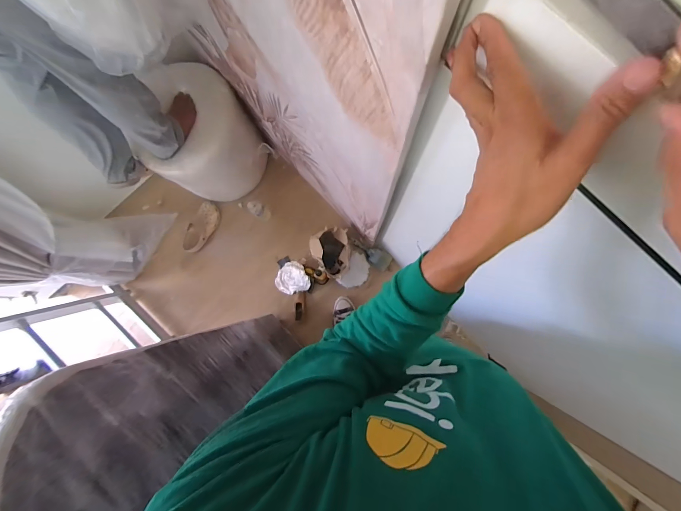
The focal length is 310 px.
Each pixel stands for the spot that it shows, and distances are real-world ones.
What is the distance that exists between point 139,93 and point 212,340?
735 millimetres

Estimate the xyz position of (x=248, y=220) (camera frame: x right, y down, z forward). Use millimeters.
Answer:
(-454, -171, 1521)

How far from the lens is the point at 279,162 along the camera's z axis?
1.537 metres

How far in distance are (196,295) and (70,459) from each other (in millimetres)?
1250

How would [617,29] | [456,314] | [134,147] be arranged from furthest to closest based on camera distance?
[456,314], [134,147], [617,29]

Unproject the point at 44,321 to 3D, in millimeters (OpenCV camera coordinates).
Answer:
(-1136, 254, 1184)

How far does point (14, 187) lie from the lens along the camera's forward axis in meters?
1.075

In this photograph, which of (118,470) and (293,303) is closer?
(118,470)

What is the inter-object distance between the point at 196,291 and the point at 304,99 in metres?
1.189

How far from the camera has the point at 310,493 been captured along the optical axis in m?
0.202

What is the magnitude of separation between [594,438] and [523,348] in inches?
13.17

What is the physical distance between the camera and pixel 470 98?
0.256 meters

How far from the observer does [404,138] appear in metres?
0.441

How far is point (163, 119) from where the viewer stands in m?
1.012

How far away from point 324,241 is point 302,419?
1.181 meters

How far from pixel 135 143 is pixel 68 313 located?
0.754 m

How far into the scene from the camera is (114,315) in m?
1.466

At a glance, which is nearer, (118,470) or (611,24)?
(611,24)

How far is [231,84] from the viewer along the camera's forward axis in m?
1.143

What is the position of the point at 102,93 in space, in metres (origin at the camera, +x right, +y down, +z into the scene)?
(-0.614, -0.418, 0.795)

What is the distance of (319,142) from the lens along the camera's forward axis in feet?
2.652

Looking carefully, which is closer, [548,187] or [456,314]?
[548,187]

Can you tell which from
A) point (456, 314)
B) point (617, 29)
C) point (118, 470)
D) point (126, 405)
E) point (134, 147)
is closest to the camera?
point (617, 29)
